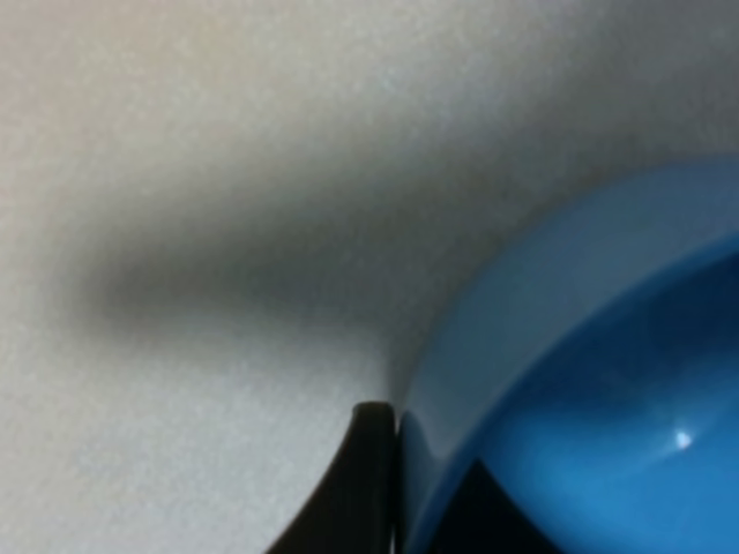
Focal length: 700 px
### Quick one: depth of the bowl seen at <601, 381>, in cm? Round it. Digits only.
14

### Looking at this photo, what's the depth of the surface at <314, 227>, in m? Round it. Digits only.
0.13

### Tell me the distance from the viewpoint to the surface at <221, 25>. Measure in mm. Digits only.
111

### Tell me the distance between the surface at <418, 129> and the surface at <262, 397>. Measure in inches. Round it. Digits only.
2

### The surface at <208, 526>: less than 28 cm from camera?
yep

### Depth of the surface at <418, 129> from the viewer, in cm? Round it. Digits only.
12

